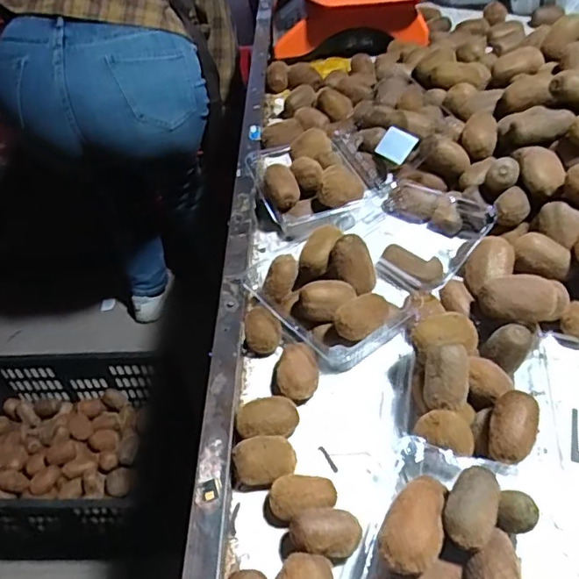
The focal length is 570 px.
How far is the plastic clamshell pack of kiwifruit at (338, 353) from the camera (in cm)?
62.2
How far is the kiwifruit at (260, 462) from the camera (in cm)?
52.1
